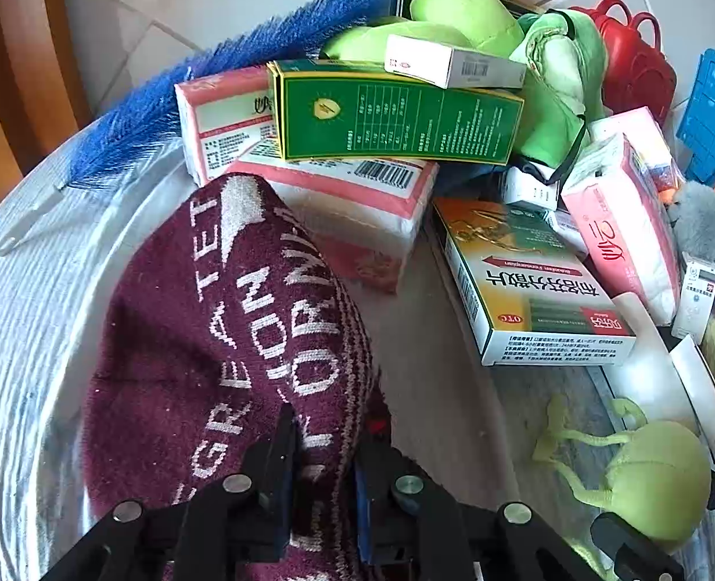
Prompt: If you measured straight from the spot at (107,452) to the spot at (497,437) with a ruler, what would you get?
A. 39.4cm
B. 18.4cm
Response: B

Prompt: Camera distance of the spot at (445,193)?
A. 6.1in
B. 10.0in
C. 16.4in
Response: B

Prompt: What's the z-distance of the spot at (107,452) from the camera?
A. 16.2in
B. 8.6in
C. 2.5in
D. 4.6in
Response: D

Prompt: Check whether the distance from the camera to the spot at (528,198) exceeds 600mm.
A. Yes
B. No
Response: B

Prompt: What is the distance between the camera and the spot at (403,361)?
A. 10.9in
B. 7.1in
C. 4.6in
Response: B

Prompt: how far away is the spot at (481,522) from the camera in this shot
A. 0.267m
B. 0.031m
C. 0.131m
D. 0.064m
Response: D

